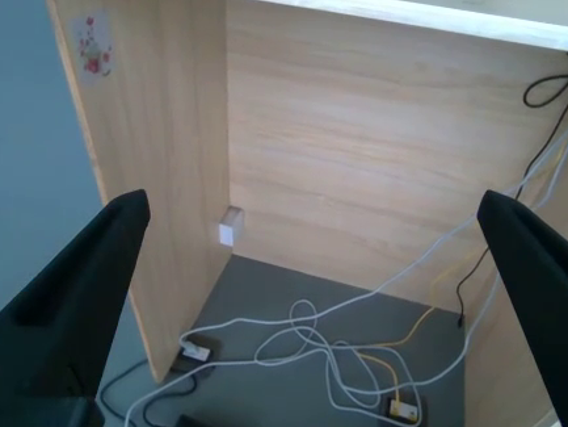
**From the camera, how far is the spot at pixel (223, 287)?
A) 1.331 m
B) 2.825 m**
A)

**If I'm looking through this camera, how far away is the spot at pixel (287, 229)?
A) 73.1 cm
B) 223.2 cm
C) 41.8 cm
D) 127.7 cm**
D)

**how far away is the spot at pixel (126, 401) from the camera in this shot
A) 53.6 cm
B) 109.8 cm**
B)

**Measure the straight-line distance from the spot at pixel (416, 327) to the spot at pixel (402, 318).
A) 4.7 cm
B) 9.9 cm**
A)

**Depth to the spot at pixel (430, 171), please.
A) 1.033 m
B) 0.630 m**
A)

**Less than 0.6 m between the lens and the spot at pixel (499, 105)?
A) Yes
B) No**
B)

